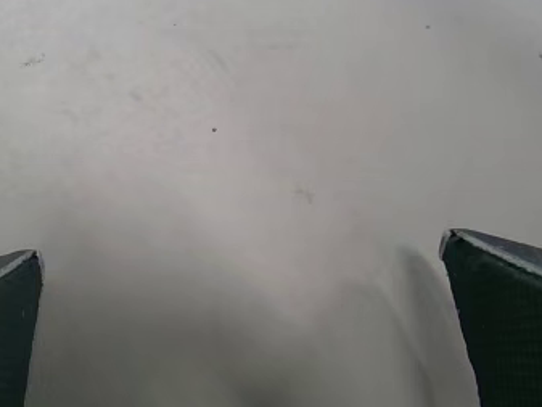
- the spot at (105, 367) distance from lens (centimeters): 9.6
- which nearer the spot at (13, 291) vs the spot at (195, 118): spot at (13, 291)
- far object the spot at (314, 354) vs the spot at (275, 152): spot at (275, 152)
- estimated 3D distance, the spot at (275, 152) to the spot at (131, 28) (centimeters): 4.4
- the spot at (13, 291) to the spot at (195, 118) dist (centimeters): 5.8
